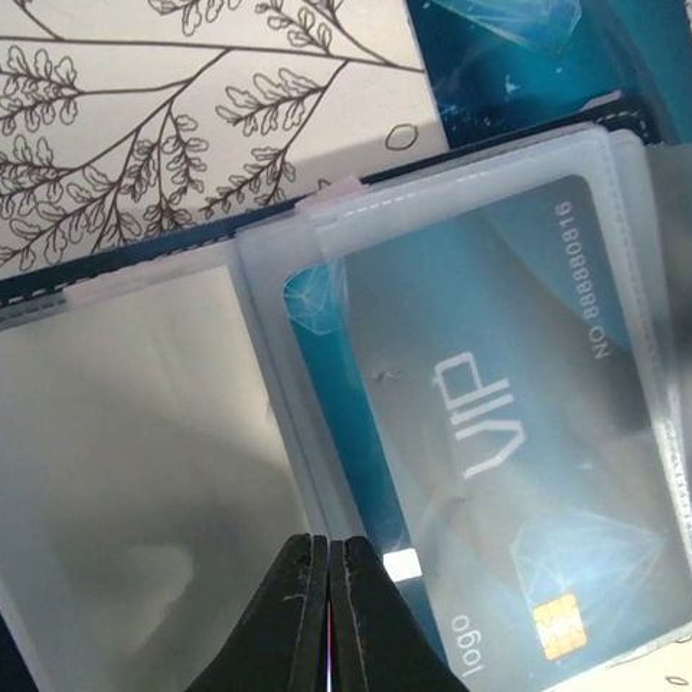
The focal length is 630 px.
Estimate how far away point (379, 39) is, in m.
0.108
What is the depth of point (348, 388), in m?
0.099
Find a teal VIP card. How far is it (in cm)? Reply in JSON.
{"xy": [459, 323], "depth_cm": 10.1}
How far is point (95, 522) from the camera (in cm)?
8.6
